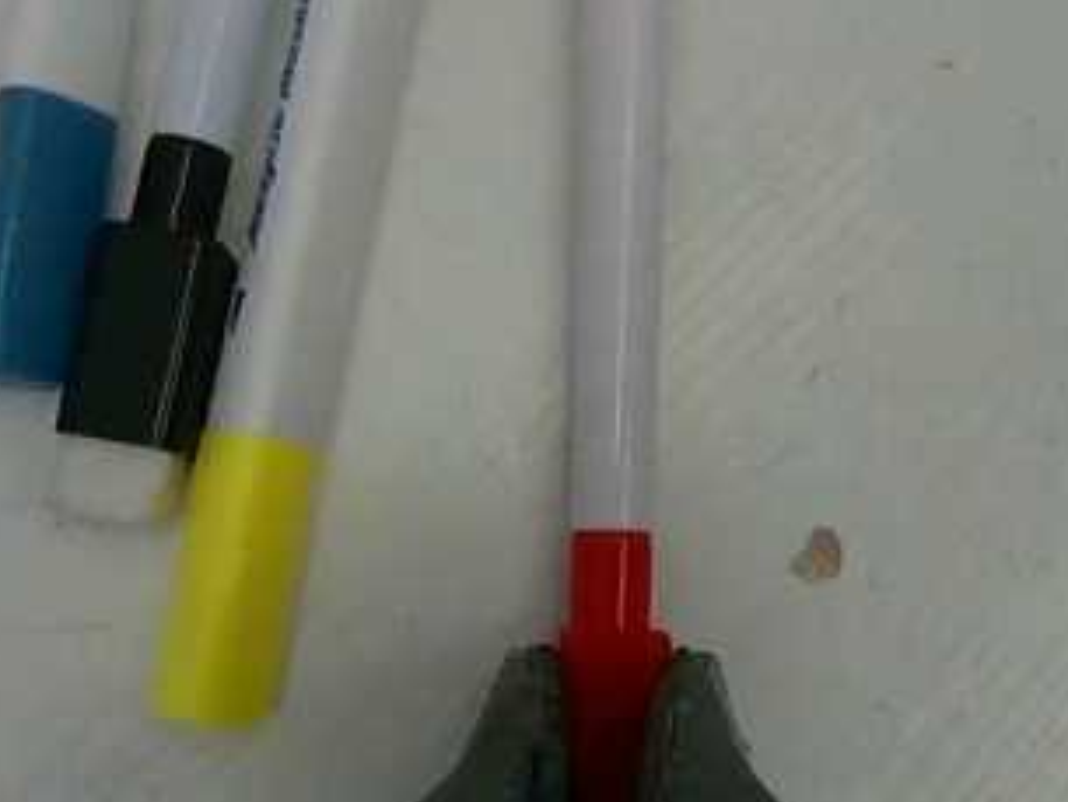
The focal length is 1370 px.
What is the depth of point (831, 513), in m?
0.160
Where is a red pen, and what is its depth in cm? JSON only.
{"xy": [618, 229], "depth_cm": 15.2}
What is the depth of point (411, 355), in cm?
15.4
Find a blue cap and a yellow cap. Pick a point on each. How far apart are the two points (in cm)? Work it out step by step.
Blue cap: at (36, 236), depth ≈ 14.0 cm
Yellow cap: at (239, 579), depth ≈ 14.2 cm
Difference across the image ≈ 4.1 cm
Depth difference = 14.2 - 14.0 = 0.2 cm
Straight-line distance = sqrt(difference across the image^2 + depth difference^2) = sqrt(4.1^2 + 0.2^2) = 4.1 cm
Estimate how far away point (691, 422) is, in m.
0.158
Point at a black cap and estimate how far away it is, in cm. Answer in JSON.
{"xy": [152, 334], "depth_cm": 14.1}
